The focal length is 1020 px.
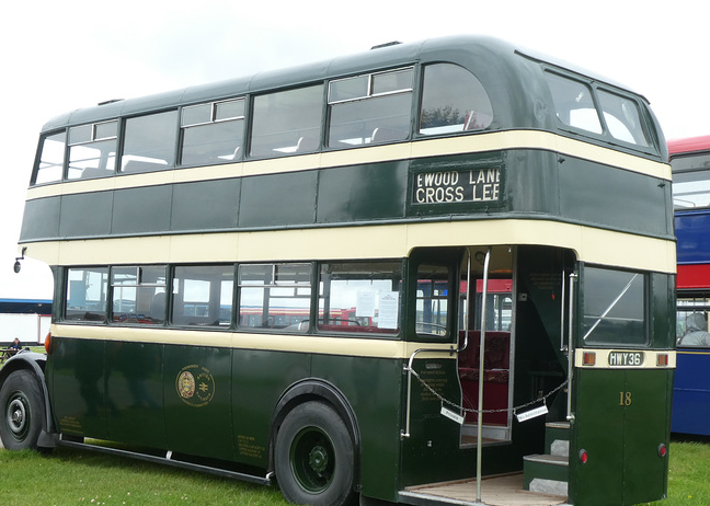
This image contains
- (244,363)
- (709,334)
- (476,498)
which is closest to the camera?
(476,498)

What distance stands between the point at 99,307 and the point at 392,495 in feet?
17.0

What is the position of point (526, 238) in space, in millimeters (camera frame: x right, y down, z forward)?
(1392, -120, 8297)

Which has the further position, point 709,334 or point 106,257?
point 709,334

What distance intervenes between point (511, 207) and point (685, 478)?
5.12m

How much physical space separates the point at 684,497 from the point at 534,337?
2.28 meters

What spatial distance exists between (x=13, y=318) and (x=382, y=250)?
180 ft

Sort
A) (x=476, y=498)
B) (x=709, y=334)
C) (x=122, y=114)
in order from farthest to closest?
(x=709, y=334) > (x=122, y=114) > (x=476, y=498)

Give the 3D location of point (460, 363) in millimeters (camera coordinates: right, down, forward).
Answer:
(1084, 1129, 10451)

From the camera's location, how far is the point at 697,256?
48.8 feet

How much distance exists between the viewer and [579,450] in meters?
8.60

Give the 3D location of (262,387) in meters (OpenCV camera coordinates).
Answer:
(-0.93, 1.35, 10.25)

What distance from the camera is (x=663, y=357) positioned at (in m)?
9.59

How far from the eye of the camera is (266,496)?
33.1ft

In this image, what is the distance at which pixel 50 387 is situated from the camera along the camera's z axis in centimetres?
1294

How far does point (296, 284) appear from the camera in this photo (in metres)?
10.0

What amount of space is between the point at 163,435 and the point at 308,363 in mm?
2546

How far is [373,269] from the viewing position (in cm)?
938

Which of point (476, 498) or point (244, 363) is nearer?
point (476, 498)

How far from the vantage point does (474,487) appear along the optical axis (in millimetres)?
9151

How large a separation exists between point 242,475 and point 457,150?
405cm

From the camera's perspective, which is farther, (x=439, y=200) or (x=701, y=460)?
(x=701, y=460)

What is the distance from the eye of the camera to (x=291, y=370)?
9936 millimetres
